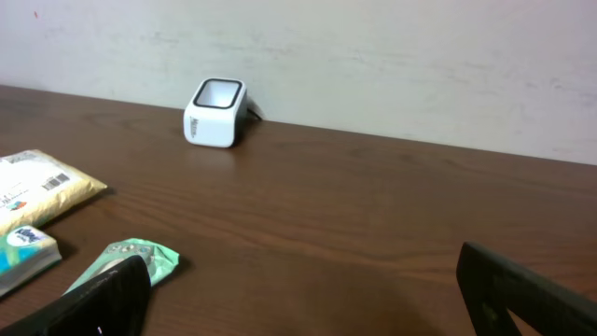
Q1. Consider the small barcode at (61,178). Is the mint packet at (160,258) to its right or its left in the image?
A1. Right

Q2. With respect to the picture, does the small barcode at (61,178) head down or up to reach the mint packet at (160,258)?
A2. Down

